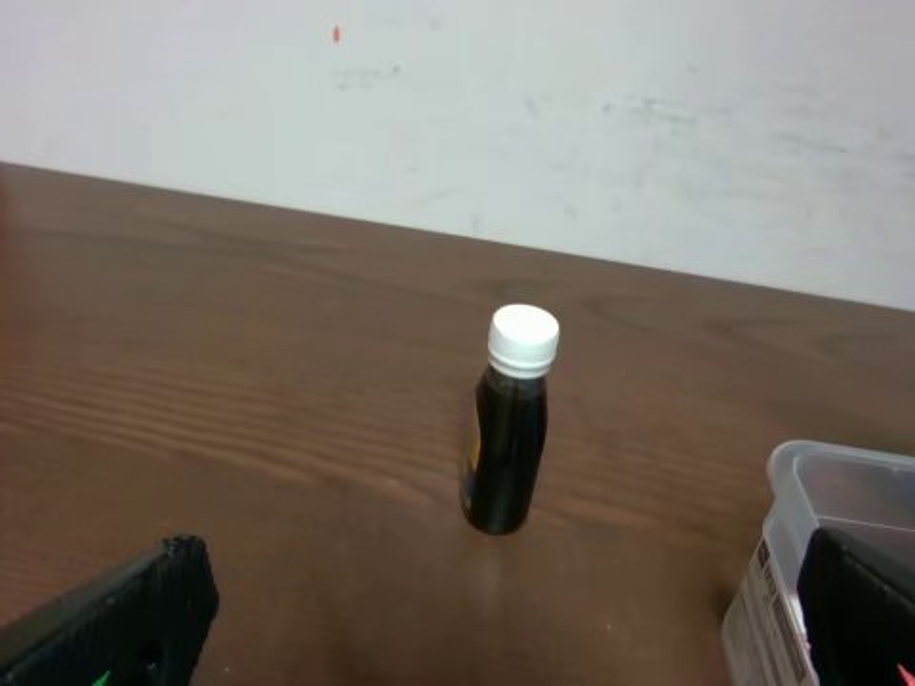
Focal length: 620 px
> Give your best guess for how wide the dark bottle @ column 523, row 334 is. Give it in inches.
about 1.3 inches
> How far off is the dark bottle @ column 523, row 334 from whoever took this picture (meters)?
about 0.260 meters
